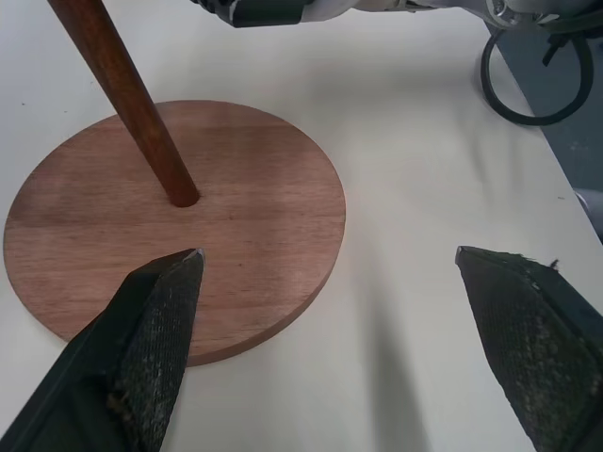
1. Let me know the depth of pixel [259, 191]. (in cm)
around 17.6 centimetres
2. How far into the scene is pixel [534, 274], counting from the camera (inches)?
around 2.9 inches
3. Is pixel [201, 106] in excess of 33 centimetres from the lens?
no
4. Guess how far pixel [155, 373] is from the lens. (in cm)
around 6.8 centimetres
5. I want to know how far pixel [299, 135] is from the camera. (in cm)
around 20.0 centimetres
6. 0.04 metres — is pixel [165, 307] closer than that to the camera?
no
